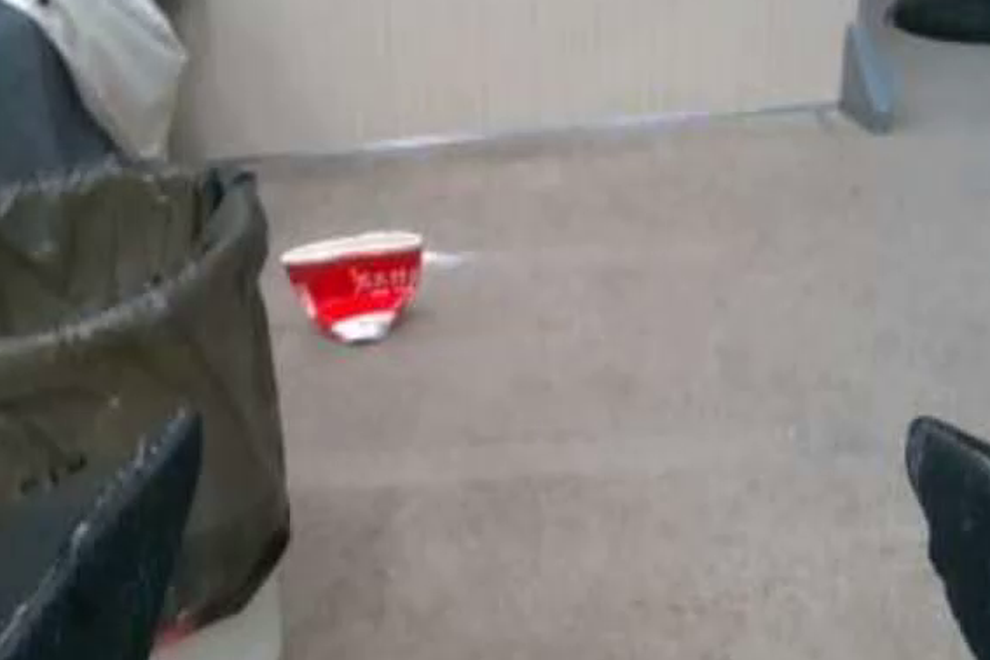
**Give the true size of the crushed red cup along its longest axis. In metres, please. Return JSON.**
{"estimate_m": 0.133}

